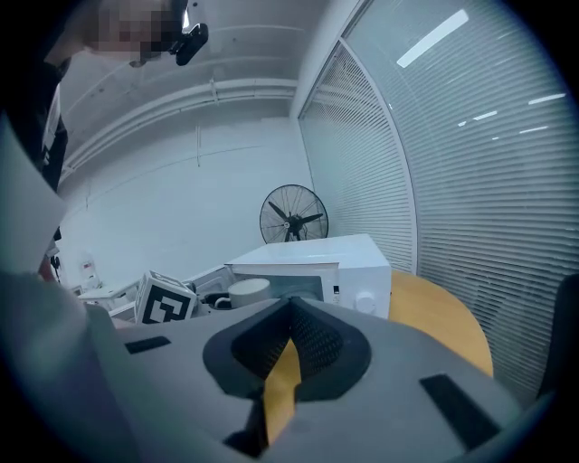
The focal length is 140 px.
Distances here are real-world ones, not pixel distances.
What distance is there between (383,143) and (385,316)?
0.82 meters

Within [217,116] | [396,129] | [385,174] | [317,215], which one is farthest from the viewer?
[217,116]

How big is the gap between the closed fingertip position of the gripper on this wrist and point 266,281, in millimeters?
167

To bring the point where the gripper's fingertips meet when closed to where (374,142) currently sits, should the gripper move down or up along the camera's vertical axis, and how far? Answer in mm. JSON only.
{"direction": "up", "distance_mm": 571}

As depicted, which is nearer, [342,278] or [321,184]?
[342,278]

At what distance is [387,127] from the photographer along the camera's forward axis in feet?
1.75

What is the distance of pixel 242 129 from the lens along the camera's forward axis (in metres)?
1.55

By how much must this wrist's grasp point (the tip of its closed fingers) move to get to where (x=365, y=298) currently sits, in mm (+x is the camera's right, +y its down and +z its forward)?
(143, 71, 111)

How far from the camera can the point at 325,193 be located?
4.413ft

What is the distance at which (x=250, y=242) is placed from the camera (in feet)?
5.33

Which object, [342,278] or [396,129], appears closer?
[342,278]

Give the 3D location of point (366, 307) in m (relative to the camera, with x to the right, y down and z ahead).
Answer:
(0.142, 0.144, 0.217)

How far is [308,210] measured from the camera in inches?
49.24

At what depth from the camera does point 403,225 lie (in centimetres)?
60.9

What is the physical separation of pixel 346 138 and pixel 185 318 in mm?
1199

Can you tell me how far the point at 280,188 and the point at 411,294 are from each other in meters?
1.25

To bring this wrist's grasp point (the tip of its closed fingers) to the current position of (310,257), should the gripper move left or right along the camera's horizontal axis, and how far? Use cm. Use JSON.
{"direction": "right", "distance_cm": 5.7}

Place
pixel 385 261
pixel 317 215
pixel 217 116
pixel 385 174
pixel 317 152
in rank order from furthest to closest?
pixel 217 116 > pixel 317 152 > pixel 317 215 > pixel 385 174 > pixel 385 261

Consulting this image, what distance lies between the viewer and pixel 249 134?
1570 millimetres

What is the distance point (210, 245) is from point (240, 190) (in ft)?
2.51

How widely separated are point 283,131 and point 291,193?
109.4 cm

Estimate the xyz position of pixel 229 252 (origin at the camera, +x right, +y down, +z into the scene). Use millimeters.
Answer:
(-745, 267, 1579)

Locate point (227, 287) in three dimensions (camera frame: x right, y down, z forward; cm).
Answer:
(-19.5, 17.5, 38.6)

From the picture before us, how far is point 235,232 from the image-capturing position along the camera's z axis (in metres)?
1.59

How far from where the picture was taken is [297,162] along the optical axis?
1.70 metres

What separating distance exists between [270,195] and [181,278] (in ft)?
5.09

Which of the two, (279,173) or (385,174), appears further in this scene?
(279,173)
